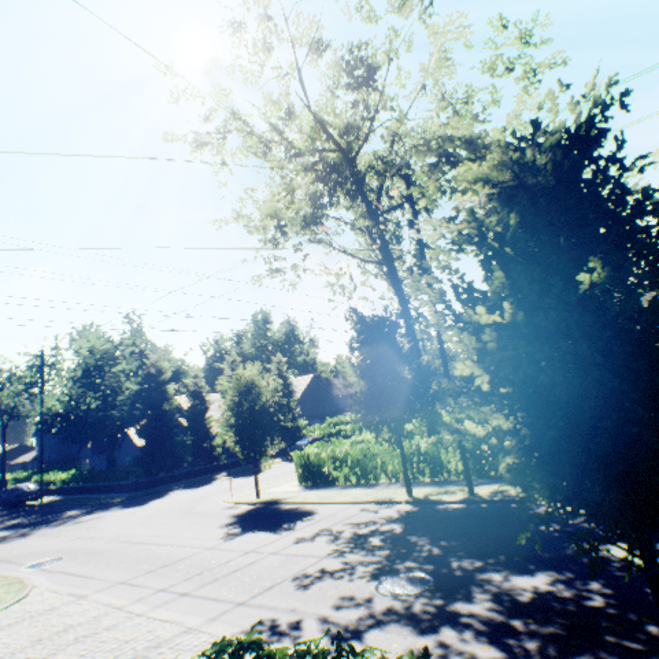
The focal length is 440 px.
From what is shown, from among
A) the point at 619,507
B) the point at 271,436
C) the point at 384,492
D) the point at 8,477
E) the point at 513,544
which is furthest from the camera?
the point at 8,477

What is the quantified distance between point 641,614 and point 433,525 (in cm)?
640

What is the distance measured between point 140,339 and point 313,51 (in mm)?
29617

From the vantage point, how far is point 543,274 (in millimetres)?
3999

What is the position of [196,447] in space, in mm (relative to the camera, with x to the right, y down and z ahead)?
(-11541, 10166, 38851)

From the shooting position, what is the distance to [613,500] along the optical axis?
376cm

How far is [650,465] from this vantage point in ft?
13.4

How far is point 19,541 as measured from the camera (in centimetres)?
1990

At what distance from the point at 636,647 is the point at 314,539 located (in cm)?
868

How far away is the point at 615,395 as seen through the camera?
11.9 ft

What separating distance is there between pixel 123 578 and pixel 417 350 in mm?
15730

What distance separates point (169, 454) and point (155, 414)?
3.48m

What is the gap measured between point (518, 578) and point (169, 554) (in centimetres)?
1031

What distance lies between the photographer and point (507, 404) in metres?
4.57

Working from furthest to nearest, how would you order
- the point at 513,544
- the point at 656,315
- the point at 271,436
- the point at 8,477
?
1. the point at 8,477
2. the point at 271,436
3. the point at 513,544
4. the point at 656,315

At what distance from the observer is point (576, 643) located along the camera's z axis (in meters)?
5.91

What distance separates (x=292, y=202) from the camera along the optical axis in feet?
79.7

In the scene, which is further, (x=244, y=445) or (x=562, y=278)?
(x=244, y=445)

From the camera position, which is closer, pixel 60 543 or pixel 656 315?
pixel 656 315

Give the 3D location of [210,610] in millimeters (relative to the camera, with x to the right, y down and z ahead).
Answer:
(-2338, 5506, 8921)

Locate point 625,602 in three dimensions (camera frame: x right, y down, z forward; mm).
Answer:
(4475, 4101, 6744)

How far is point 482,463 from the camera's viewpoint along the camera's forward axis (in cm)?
1729

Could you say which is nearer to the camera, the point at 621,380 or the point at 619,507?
the point at 621,380
